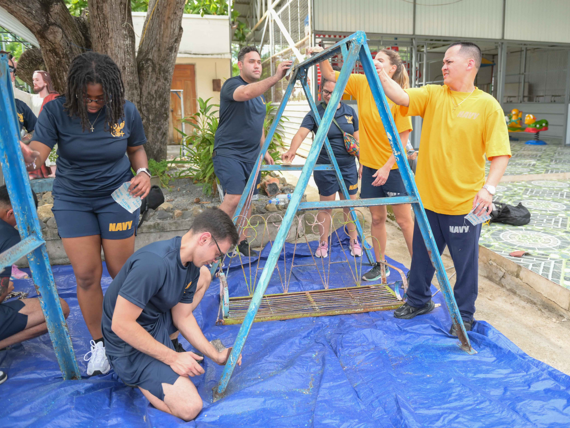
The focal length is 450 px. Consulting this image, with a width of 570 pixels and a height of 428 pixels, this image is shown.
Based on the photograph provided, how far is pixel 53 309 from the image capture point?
7.49 feet

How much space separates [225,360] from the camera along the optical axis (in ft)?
7.67

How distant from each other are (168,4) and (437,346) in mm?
4636

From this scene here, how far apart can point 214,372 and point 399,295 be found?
61.8 inches

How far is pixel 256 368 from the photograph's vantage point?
2.55 metres

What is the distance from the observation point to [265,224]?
3451 millimetres

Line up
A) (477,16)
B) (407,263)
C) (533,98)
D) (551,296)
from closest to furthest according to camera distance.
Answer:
1. (551,296)
2. (407,263)
3. (477,16)
4. (533,98)

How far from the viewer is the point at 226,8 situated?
49.4 ft

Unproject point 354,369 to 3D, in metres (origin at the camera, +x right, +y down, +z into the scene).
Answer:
(0.39, 0.87, 2.49)

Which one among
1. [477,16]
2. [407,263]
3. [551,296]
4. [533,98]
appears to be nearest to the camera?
[551,296]

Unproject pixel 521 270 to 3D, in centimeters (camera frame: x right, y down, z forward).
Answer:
(191, 46, 359)

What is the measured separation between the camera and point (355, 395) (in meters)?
2.26

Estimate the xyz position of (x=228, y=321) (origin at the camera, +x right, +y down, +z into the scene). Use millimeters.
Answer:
(-388, 737, 3081)

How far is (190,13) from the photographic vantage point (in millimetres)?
13876

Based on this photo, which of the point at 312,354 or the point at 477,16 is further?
the point at 477,16

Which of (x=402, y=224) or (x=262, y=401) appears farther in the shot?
(x=402, y=224)

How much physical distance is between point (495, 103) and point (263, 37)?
39.2ft

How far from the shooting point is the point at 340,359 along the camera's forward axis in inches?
102

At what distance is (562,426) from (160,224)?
146 inches

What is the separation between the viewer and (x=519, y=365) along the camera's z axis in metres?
2.44

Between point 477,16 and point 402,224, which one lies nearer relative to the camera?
point 402,224

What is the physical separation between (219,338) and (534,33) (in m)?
9.77

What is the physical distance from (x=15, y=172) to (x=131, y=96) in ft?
11.9
